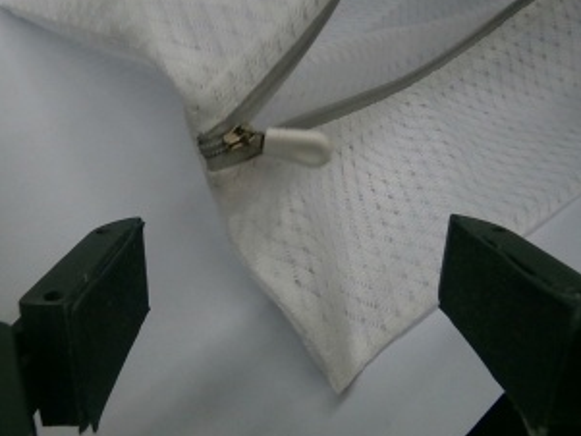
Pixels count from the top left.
From where the picture was taken, the bag at x=383, y=209 is about 16.7 cm away.
From the lens, the point at x=161, y=278 is about 14.9 cm away.
The camera's distance to the point at x=149, y=180 is greater than its distance to the point at x=340, y=365 by 3.9 cm.
The real-world distance between the bag at x=383, y=209 and the point at x=340, y=365 is approximately 6.3 cm.
Looking through the camera, the point at x=182, y=315 is about 14.2 cm away.
With the point at x=344, y=392 set to zero depth, the point at x=332, y=222 sits at 3.1 cm.
The Euclidean distance from the point at x=182, y=315 to the point at x=149, y=180 measures 6.3 cm.
